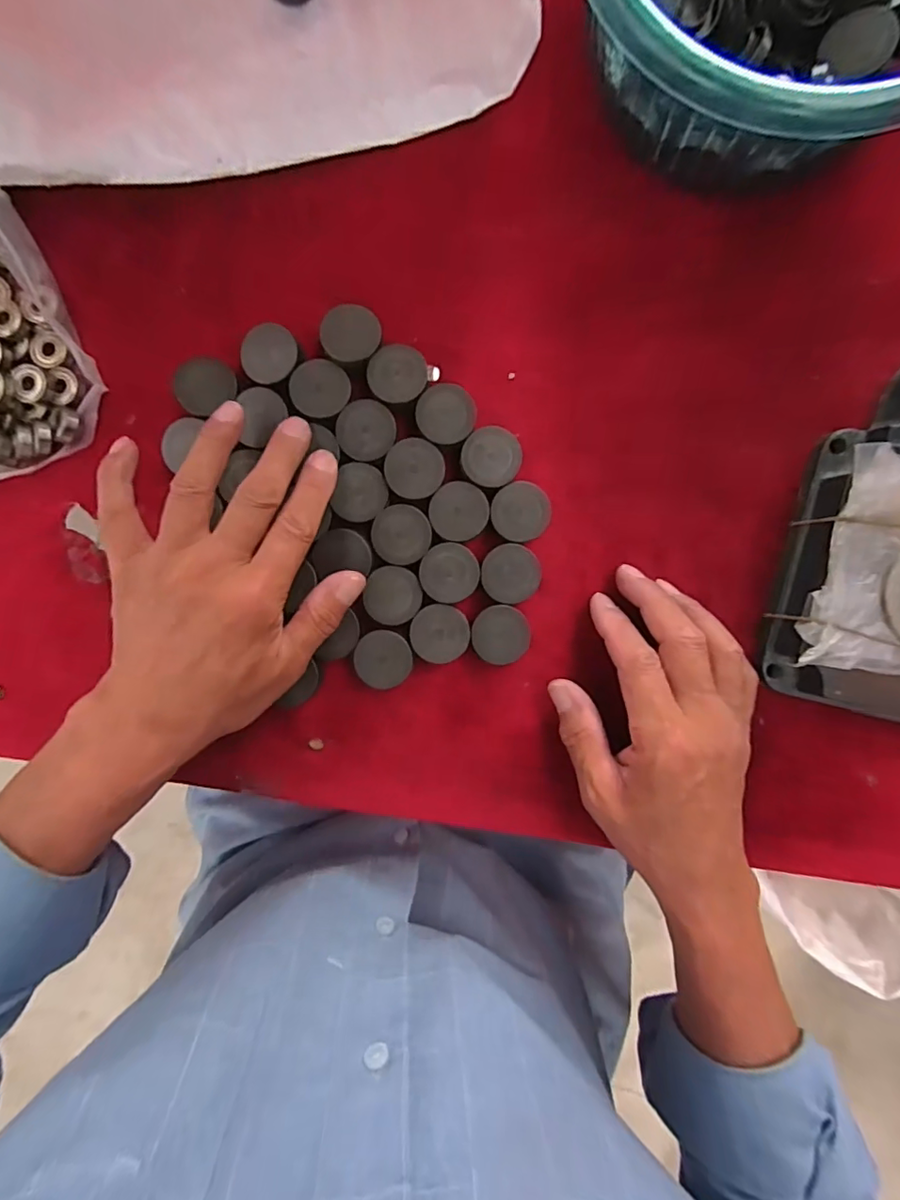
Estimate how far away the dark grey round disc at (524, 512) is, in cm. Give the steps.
Opposite edges: (522, 481), (522, 544)
True size ≈ 3.5 cm
Apparent size = 544 - 481 = 63 px
Focal length ≈ 530 px
Distance from the camera = focal length × true size / apparent size = 530 × 3.5 / 63 = 29.4 cm
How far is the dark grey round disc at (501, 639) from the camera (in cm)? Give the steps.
Opposite edges: (500, 604), (500, 666)
True size ≈ 3.5 cm
Apparent size = 666 - 604 = 62 px
Distance from the camera = focal length × true size / apparent size = 530 × 3.5 / 62 = 29.9 cm
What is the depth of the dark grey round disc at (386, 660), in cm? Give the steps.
Opposite edges: (382, 629), (382, 690)
True size ≈ 3.4 cm
Apparent size = 690 - 629 = 61 px
Distance from the camera = focal length × true size / apparent size = 530 × 3.4 / 61 = 29.5 cm
